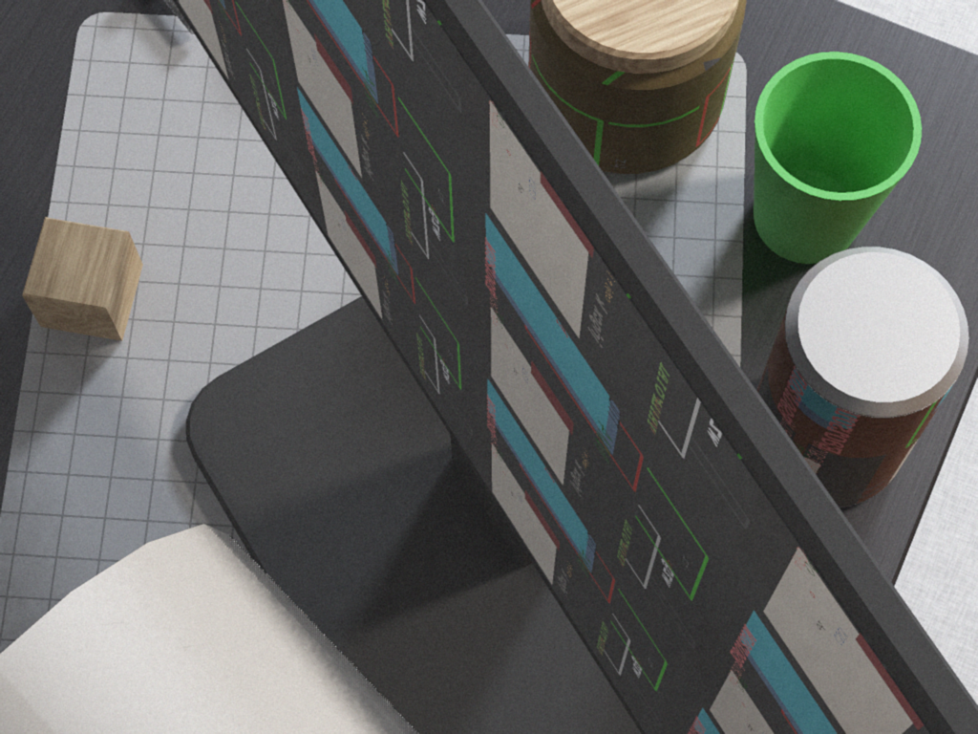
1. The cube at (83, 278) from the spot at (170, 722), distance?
41.7 centimetres
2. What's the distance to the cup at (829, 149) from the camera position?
83.4 centimetres
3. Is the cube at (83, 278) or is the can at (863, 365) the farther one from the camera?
the cube
